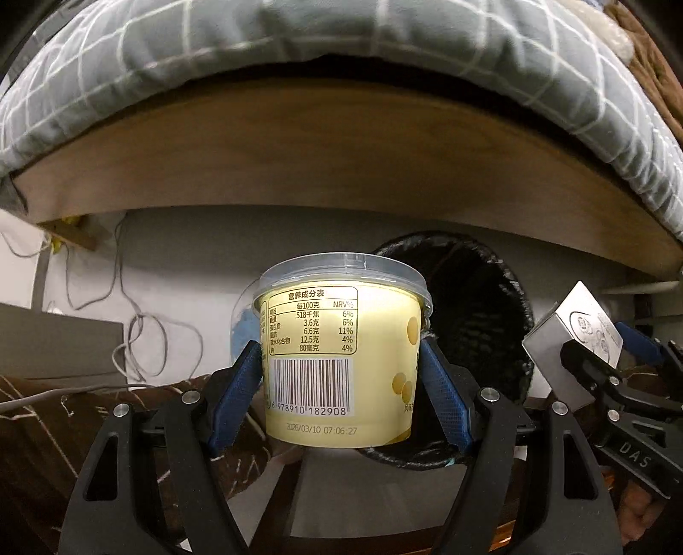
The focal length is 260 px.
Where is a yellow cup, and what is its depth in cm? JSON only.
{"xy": [342, 319], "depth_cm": 8.8}
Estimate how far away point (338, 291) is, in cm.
9.0
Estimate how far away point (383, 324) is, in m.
0.090
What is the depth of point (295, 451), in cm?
33.3
